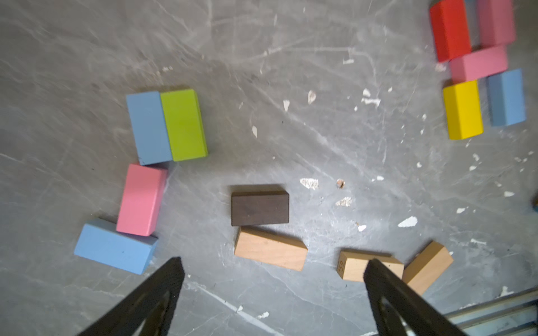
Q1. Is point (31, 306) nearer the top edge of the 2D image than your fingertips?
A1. no

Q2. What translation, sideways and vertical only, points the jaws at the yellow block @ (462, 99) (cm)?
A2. 22.5 cm right; 5.0 cm up

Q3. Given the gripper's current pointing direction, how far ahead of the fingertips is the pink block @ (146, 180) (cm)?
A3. 8.6 cm

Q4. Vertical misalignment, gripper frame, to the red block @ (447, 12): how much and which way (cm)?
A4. 13.4 cm up

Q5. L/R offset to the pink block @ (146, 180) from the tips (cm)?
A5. 11.4 cm left

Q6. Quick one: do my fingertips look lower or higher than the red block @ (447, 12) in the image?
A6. lower

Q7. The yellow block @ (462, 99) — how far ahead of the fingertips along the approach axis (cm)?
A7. 16.5 cm

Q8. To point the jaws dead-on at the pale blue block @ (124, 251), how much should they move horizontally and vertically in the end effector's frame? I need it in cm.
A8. 13.6 cm left; 6.0 cm down

